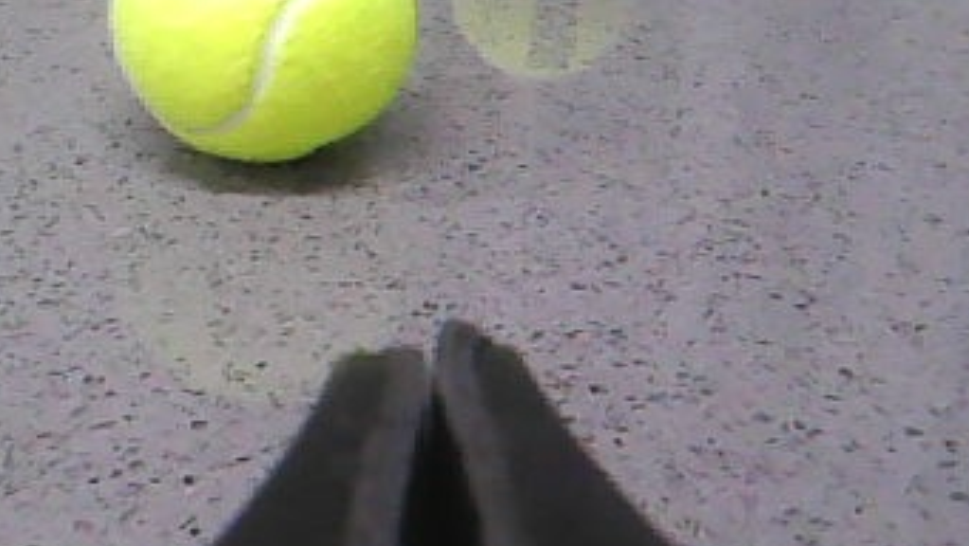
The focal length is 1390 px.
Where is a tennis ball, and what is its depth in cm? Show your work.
Position in the image: (262, 1)
Edge pixels: (112, 11), (416, 11)
Apparent size = 416 - 112 = 304 px
Real size: about 6.6 cm
Distance = focal length * real size / apparent size = 1390 * 6.6 / 304 = 30.2 cm
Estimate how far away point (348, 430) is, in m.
0.101
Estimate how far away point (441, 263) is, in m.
0.291
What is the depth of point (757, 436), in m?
0.246
